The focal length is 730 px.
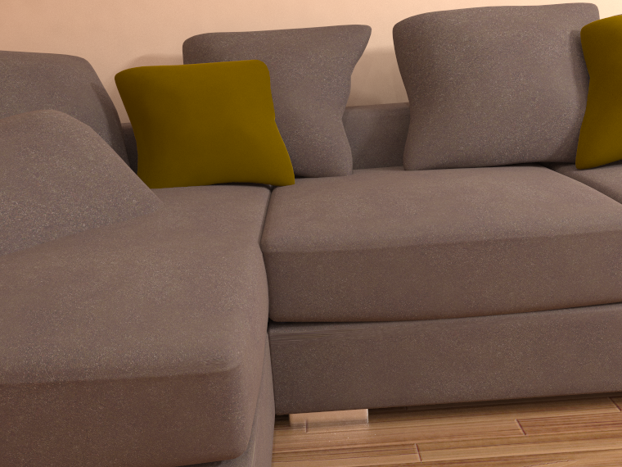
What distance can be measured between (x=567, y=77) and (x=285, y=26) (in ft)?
4.02

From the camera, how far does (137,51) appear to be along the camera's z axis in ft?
10.3

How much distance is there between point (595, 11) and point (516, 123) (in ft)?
2.02

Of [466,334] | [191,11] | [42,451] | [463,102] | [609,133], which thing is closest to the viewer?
[42,451]

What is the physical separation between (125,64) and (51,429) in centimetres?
220

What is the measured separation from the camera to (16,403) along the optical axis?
49.7 inches

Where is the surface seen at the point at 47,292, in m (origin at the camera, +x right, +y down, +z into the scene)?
(-0.54, 0.12, 1.48)

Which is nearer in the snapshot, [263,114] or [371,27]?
[263,114]

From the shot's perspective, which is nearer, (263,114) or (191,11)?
(263,114)

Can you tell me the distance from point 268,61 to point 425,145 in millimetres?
668

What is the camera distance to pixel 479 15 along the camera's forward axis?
8.62ft

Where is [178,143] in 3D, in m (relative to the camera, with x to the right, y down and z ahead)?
(-0.46, -0.31, 2.48)

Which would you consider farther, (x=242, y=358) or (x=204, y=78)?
(x=204, y=78)

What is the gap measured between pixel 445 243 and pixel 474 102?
2.75ft

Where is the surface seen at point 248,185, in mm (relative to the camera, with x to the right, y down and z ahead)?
(-222, -170, 2571)

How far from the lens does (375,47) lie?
124 inches

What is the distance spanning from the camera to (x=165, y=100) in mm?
2521

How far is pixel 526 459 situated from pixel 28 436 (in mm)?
1174

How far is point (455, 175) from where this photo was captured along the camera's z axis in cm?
235

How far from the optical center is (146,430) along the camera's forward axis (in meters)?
1.28

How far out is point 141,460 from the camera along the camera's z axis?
1298mm

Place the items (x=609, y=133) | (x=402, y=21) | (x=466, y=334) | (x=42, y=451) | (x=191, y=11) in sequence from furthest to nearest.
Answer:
1. (x=191, y=11)
2. (x=402, y=21)
3. (x=609, y=133)
4. (x=466, y=334)
5. (x=42, y=451)

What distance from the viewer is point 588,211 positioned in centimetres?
190
